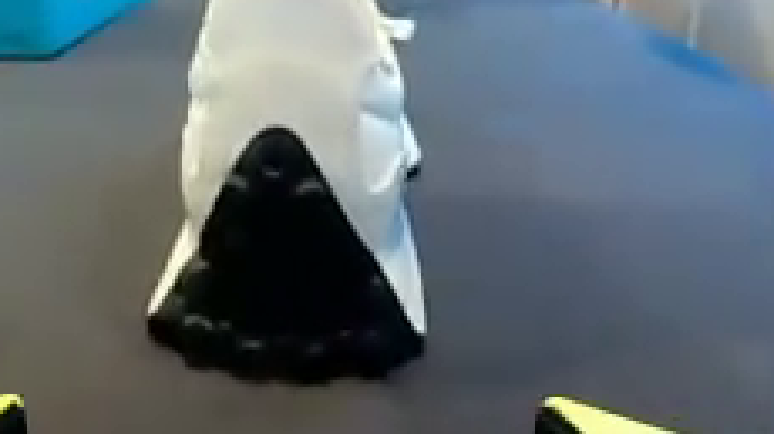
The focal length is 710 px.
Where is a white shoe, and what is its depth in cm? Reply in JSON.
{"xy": [287, 277], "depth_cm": 20.0}
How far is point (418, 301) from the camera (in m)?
0.23
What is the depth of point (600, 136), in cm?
41.7
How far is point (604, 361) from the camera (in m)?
0.21
